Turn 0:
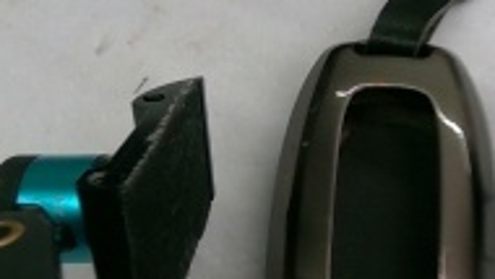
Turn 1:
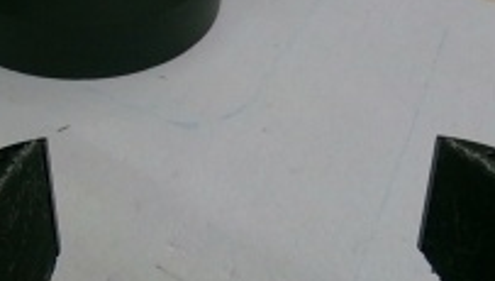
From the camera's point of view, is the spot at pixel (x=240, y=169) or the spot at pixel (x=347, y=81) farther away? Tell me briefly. My answer is the spot at pixel (x=347, y=81).
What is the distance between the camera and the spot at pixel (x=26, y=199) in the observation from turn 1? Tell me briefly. Approximately 3.7 inches.
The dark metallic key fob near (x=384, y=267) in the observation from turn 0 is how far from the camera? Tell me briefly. Somewhere near 3.5 inches.
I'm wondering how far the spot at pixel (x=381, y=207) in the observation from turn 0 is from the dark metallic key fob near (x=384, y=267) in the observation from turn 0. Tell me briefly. It comes to 0.4 inches.
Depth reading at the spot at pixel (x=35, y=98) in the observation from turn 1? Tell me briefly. Somewhere near 9.0 inches.
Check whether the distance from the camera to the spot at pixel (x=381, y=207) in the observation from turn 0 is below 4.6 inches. Yes.
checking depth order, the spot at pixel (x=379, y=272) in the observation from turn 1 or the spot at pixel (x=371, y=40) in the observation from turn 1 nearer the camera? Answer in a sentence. That's the spot at pixel (x=379, y=272) in the observation from turn 1.
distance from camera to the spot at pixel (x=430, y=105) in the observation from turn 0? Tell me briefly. Estimated at 4.0 inches.
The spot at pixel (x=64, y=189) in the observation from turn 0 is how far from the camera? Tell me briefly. 3.2 inches, roughly.
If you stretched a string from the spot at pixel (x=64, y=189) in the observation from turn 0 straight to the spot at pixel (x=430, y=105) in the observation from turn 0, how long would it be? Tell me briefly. About 2.5 inches apart.
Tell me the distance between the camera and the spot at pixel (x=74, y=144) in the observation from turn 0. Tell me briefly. Around 5.1 inches.
